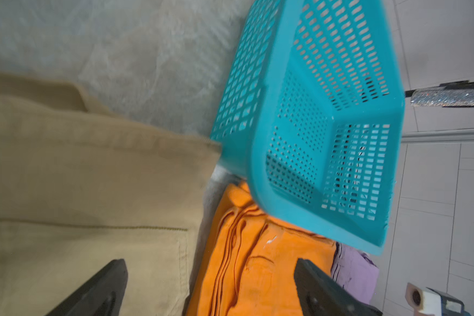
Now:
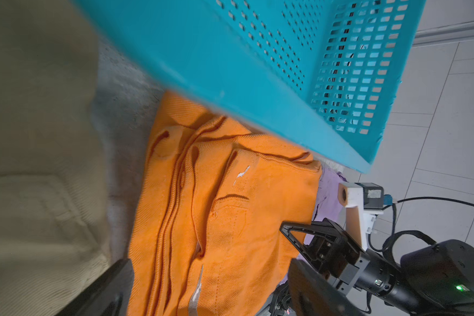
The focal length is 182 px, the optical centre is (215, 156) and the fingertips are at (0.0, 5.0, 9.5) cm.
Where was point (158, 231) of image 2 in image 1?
[216, 276]
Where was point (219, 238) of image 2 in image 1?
[249, 291]
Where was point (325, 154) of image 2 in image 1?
[335, 239]
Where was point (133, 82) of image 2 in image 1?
[211, 179]
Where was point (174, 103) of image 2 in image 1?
[234, 193]
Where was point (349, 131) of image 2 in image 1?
[359, 216]
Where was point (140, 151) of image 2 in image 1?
[208, 219]
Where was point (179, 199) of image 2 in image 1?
[230, 255]
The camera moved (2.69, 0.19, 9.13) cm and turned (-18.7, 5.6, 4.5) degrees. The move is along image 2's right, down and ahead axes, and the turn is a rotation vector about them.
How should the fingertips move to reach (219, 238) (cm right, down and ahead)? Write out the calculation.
In image 1: (249, 291)
Lens distortion: small, but non-square pixels can throw off triangulation
Depth ≈ 19.5 cm
Right of the camera ≈ 0.4 cm
Down from the camera ≈ 8.2 cm
Offset = (right, down, depth) − fingertips = (0.4, 8.2, 19.5) − (0.0, 5.0, 9.5) = (0.4, 3.2, 10.0) cm
Between the fingers? no
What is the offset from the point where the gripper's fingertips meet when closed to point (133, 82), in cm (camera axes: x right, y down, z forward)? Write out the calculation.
In image 1: (211, 179)
Lens distortion: small
Without the rotation = (211, 179) rotated by (18.7, -5.6, -4.5) degrees = (192, 120)
Shift in x = 192 − 133 = 59 px
Pixels from centre = 192 − 215 = -23 px
Depth = (focal length × move right − pixels from centre × move ahead) ÷ shift = (182 × 2.69 − (-23) × 9.13) ÷ 59 = (489.58 − (-209.99)) ÷ 59 = 699.57 ÷ 59 = 11.9 cm
Right of the camera ≈ -5.4 cm
Down from the camera ≈ -4.5 cm
Offset = (right, down, depth) − fingertips = (-5.4, -4.5, 11.9) − (0.0, 5.0, 9.5) = (-5.4, -9.5, 2.4) cm
Between the fingers? no
